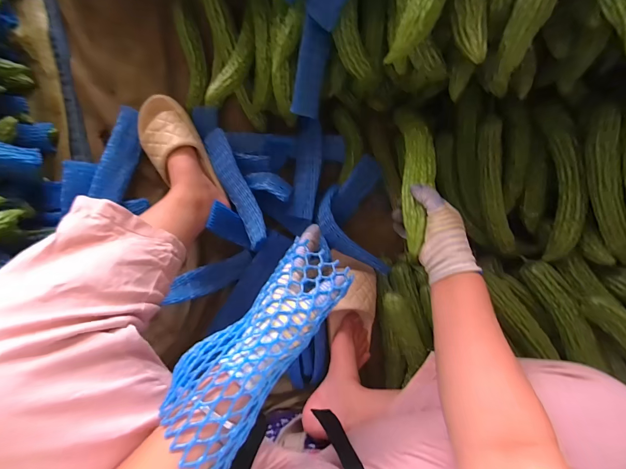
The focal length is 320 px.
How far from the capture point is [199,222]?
0.516 meters

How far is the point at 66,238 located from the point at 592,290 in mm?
730

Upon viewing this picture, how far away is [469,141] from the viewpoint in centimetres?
56.7

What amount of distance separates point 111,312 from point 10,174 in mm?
414

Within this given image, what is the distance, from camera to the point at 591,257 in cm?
50.3

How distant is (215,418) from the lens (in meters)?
0.263

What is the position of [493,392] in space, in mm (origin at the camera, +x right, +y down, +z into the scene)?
(175, 153, 305)

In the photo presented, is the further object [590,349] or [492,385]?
[590,349]

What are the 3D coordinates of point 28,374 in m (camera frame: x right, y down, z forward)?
(-0.204, 0.100, 0.226)

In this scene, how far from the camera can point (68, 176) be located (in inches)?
21.74

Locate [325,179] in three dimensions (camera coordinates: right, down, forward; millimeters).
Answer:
(27, -114, 659)

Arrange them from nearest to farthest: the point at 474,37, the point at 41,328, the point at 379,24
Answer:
the point at 41,328, the point at 474,37, the point at 379,24

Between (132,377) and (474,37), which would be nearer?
(132,377)

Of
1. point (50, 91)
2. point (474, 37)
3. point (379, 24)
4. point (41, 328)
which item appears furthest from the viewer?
point (50, 91)

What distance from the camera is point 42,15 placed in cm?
59.2

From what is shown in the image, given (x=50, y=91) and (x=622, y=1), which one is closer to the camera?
(x=622, y=1)

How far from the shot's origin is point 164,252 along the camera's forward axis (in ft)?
1.325

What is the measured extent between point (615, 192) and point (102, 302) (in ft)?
2.222

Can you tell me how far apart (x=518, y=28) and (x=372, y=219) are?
37.4 centimetres

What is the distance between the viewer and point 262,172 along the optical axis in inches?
22.89

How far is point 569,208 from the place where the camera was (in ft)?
1.641

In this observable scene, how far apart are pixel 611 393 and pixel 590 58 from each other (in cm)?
42.8

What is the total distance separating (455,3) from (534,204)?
14.10 inches
